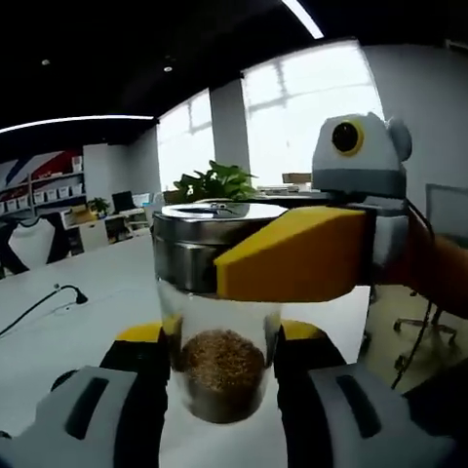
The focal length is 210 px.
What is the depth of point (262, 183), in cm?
260.4
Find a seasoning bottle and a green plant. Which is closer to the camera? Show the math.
Seasoning bottle: pixel (221, 340), depth ≈ 7.0 cm
Green plant: pixel (223, 180), depth ≈ 88.9 cm
Depths: 7.0 < 88.9
Answer: seasoning bottle
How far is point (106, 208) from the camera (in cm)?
280.6
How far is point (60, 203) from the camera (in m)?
3.59
